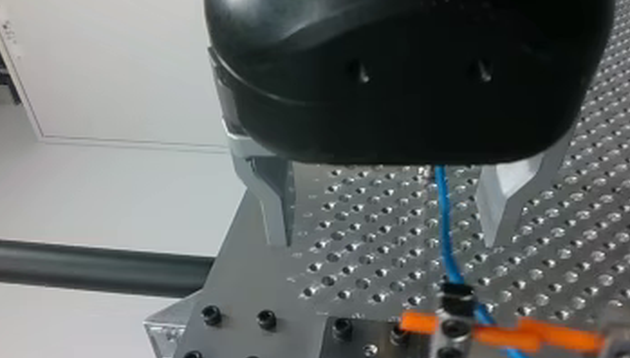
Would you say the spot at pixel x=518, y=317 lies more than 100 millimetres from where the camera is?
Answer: Yes
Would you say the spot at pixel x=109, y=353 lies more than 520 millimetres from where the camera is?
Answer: Yes
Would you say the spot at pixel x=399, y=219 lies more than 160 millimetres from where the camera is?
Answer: Yes
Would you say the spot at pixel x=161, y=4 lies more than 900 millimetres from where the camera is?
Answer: Yes
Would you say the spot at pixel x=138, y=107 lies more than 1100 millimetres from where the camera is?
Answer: Yes
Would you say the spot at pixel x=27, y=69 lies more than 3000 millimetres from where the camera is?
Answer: No
